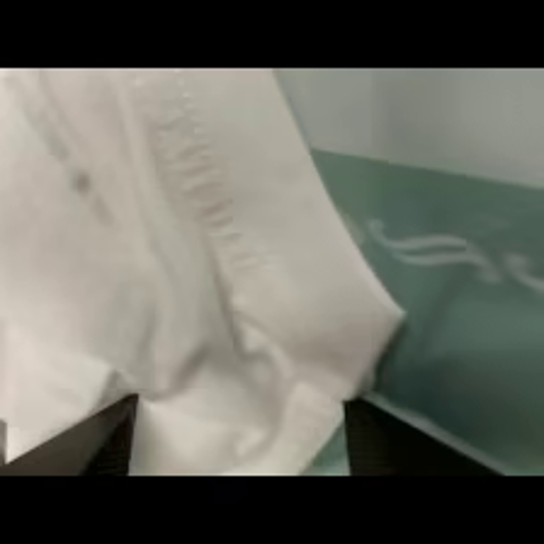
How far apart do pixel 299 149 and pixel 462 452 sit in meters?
0.08

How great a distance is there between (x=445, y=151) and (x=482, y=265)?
24mm

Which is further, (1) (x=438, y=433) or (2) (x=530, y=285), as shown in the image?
(1) (x=438, y=433)

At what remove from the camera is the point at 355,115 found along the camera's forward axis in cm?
12.1

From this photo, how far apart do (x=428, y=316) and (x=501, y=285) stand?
19 millimetres

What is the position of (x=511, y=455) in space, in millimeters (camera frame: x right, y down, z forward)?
(60, 33, 121)

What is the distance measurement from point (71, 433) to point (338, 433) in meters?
0.07

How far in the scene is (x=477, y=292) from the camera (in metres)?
0.12

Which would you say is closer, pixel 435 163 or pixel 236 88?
pixel 435 163

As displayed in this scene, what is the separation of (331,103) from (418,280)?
0.145 ft

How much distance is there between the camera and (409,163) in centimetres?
11.7

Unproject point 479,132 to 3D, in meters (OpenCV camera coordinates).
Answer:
(0.046, -0.032, 0.105)

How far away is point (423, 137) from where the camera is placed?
11.3 cm

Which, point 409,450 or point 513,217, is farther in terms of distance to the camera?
point 409,450

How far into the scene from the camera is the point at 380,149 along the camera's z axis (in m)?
0.12

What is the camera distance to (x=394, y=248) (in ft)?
0.42

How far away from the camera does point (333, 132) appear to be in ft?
0.42

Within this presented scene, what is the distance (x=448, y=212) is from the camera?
115 mm

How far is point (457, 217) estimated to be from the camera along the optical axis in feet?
0.37

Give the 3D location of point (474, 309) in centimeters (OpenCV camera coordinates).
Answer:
(5.0, 0.1, 11.7)
